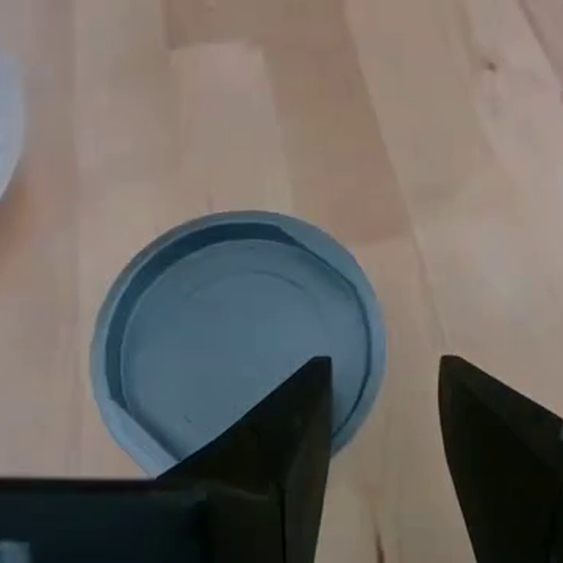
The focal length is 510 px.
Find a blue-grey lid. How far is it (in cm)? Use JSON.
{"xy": [243, 297], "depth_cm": 12.1}
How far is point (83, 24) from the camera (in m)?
0.268
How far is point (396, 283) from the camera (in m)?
0.208
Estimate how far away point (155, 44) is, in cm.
26.2
